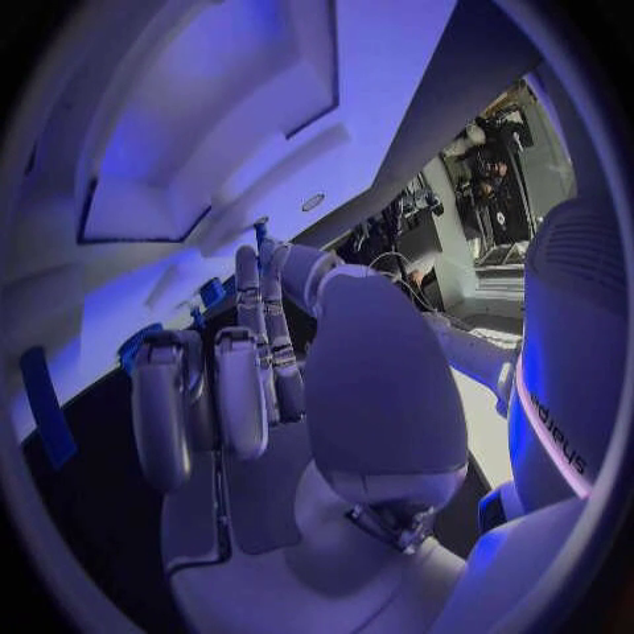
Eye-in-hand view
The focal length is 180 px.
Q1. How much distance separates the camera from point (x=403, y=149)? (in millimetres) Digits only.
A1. 146

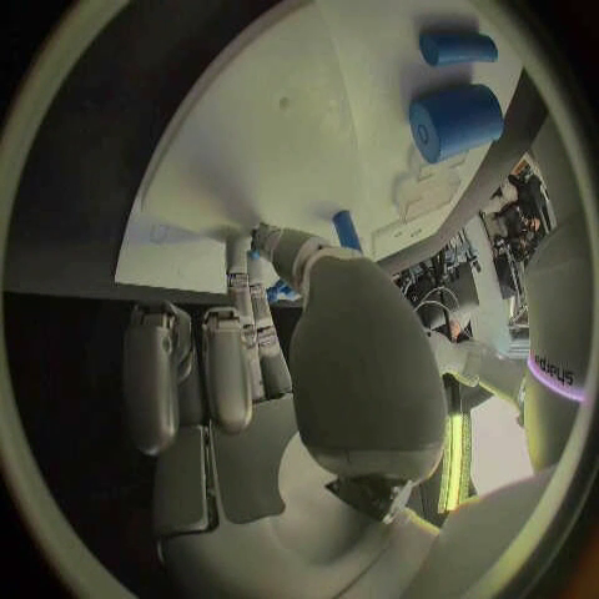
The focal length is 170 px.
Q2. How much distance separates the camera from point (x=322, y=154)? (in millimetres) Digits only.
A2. 90

